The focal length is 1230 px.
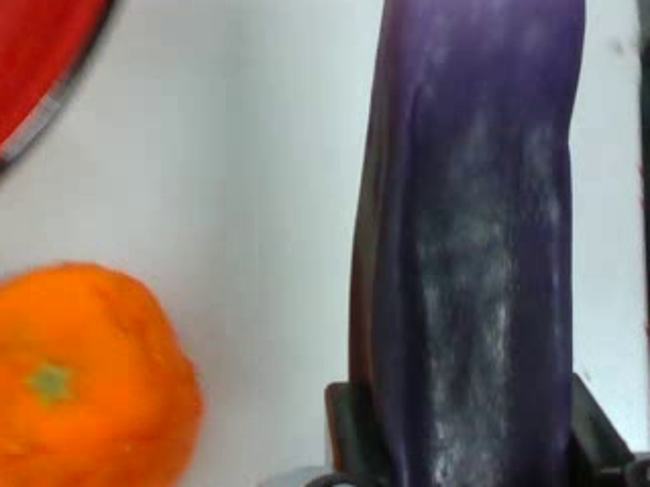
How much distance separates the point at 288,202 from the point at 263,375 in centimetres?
4.3

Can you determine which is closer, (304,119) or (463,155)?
(463,155)

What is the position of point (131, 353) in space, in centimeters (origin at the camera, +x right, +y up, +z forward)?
(-4.0, -2.3, 25.2)

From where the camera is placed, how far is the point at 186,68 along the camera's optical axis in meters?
0.309

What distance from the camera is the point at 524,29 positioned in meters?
0.173

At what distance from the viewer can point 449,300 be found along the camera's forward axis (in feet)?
0.558

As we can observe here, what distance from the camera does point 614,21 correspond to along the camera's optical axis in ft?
1.053

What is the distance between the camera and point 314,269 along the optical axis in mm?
302

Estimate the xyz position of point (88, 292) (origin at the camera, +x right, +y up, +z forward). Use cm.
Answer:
(-4.9, -1.0, 25.4)

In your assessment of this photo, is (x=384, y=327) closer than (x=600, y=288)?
Yes

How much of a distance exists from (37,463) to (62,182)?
0.083 meters

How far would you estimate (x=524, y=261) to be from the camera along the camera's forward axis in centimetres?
17.1

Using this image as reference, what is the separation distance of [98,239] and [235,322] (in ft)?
0.130

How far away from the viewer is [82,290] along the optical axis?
0.254m

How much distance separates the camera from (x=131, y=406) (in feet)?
0.816

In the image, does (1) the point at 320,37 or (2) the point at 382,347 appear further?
(1) the point at 320,37

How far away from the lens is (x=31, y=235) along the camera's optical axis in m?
0.300

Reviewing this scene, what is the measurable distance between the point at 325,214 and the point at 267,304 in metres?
0.026

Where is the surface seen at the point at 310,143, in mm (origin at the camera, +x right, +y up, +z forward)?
(-4, 25, 308)
